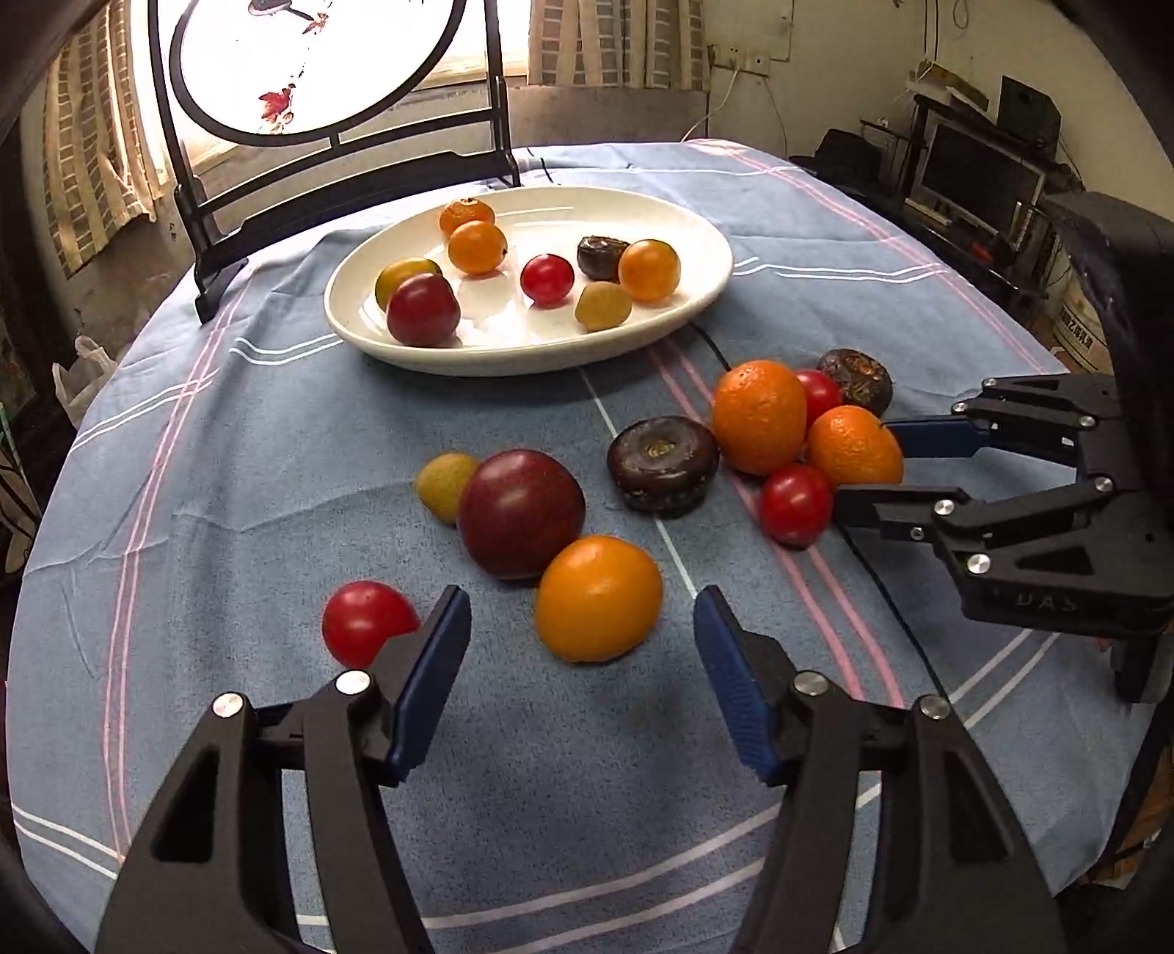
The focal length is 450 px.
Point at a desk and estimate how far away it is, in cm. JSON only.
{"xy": [221, 456], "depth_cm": 17.9}
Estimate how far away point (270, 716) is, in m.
0.066
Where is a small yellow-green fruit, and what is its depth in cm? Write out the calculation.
Location: (445, 485)
Edges: (430, 512), (455, 452)
Span in the image = √((455 - 430)² + (512 - 452)²) = 65 px
Physical span ≈ 2.3 cm
Distance from the camera = focal length · physical span / span in the image = 450 · 2.3 / 65 = 15.9 cm
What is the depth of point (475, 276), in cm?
27.6
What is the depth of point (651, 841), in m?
0.096
